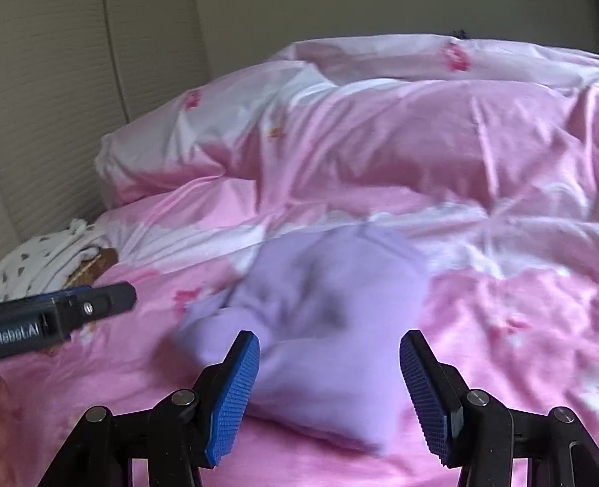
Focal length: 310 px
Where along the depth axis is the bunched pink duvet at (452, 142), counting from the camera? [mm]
~363mm.

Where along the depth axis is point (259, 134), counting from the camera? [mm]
~561mm.

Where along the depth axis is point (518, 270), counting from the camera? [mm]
~265mm.

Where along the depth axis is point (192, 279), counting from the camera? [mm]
~386mm.

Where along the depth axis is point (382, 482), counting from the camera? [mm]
~151mm.

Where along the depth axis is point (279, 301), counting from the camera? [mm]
~240mm.

